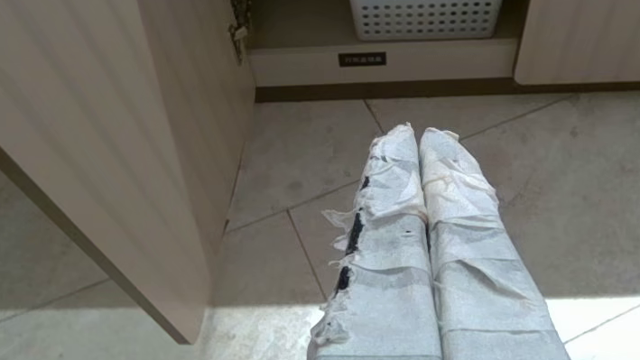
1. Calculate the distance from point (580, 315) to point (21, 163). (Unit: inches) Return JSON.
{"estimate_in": 25.5}
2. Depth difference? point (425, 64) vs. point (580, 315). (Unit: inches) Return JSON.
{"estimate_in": 6.4}
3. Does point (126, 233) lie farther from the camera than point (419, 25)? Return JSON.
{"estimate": false}
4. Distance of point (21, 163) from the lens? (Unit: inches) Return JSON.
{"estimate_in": 16.9}
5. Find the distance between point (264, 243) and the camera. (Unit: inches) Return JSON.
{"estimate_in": 33.3}
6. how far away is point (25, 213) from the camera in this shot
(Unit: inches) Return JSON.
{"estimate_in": 36.1}
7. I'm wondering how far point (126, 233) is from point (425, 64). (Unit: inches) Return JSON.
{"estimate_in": 20.6}
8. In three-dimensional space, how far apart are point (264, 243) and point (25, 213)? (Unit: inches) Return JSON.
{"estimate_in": 14.6}
